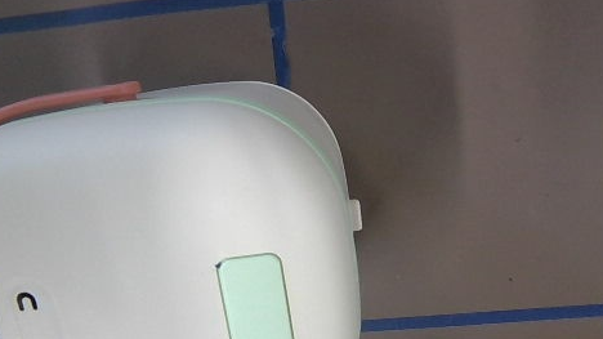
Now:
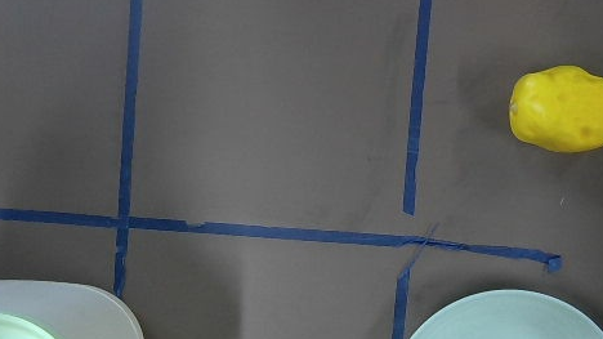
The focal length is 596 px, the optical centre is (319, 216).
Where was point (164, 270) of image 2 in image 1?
[340, 50]
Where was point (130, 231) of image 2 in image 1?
[286, 3]
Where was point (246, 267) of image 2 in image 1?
[451, 26]
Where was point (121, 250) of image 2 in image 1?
[279, 33]
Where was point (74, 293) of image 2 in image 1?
[247, 86]
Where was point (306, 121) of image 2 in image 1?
out of view
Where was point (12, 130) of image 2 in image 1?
out of view
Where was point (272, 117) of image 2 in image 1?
out of view
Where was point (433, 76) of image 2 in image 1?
out of view
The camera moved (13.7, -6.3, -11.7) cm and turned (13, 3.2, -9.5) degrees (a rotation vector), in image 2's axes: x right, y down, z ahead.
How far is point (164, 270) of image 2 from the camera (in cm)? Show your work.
In image 1: (340, 50)
Lens distortion: small
Without the rotation = (340, 50) rotated by (-13, -3.2, 9.5) degrees = (322, 192)
Parallax in x = 322 − 164 = 158 px
Pixels from centre = 322 − 319 = 3 px
Depth = (focal length × move right − pixels from centre × move ahead) / parallax = (596 × 13.7 − 3 × (-11.7)) / 158 = (8165.2 − (-35.1)) / 158 = 8200.3 / 158 = 51.9 cm
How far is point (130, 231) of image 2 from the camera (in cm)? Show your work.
In image 1: (286, 3)
Lens distortion: small
Without the rotation = (286, 3) rotated by (-13, -3.2, 9.5) degrees = (278, 140)
Parallax in x = 278 − 130 = 148 px
Pixels from centre = 278 − 319 = -41 px
Depth = (focal length × move right − pixels from centre × move ahead) / parallax = (596 × 13.7 − (-41) × (-11.7)) / 148 = (8165.2 − 479.7) / 148 = 7685.5 / 148 = 51.9 cm
